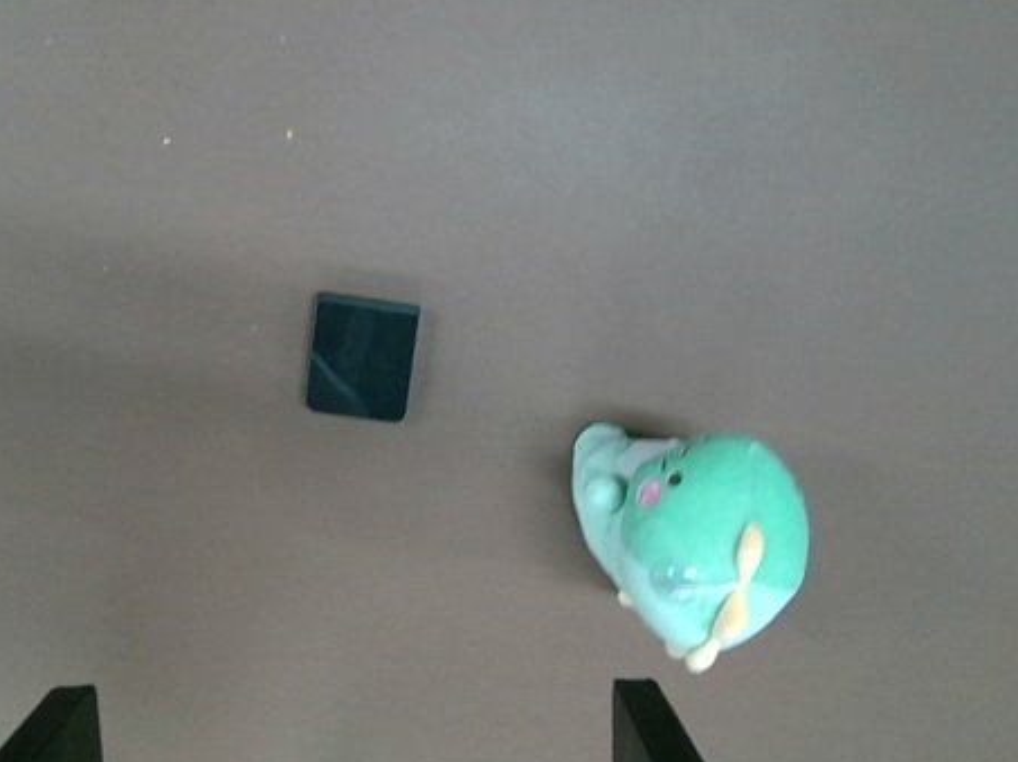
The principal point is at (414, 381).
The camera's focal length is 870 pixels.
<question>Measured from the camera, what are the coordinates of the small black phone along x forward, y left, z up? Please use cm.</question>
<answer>(60.6, 3.7, 1.7)</answer>
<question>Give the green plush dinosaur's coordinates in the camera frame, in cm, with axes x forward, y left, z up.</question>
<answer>(46.4, -14.8, -8.6)</answer>
